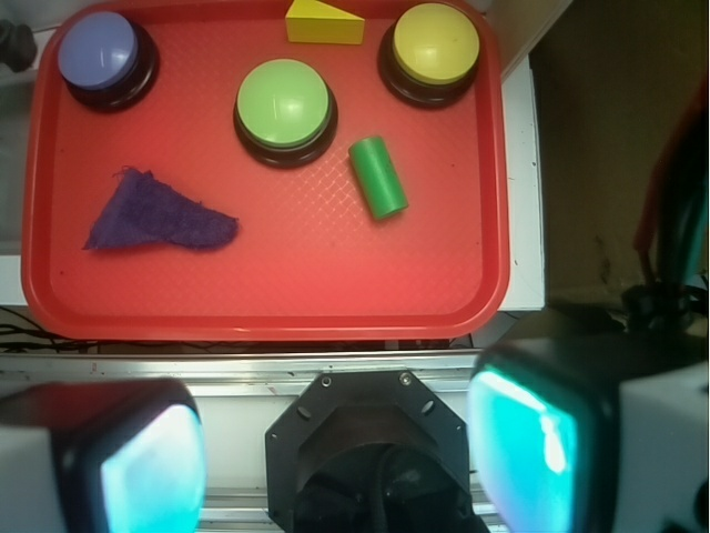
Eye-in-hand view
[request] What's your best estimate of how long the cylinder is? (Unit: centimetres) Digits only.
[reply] 6.2
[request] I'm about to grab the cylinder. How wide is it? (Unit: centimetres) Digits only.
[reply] 2.9
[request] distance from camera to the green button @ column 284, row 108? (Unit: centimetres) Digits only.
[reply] 27.5
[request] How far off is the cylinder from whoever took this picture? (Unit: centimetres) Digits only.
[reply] 28.1
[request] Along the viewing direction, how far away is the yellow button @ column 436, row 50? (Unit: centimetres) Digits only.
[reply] 28.0
